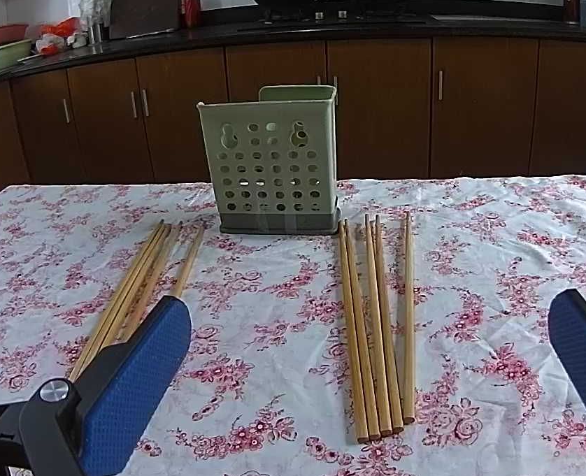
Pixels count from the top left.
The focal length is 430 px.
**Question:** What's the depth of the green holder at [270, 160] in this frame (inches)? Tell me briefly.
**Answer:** In this image, the depth of the green holder at [270, 160] is roughly 16.6 in.

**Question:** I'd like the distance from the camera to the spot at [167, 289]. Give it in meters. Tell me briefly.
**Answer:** Along the camera's viewing axis, the spot at [167, 289] is 0.393 m out.

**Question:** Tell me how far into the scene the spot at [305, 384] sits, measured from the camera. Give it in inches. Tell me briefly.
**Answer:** Along the camera's viewing axis, the spot at [305, 384] is 11.3 in out.

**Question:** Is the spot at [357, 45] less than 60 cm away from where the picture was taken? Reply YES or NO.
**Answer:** NO

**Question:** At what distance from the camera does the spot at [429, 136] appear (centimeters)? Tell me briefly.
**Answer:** From where the picture was taken, the spot at [429, 136] is about 154.2 cm away.

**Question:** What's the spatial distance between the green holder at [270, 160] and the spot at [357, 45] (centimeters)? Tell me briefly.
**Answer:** The distance separating the green holder at [270, 160] and the spot at [357, 45] is roughly 118.2 cm.

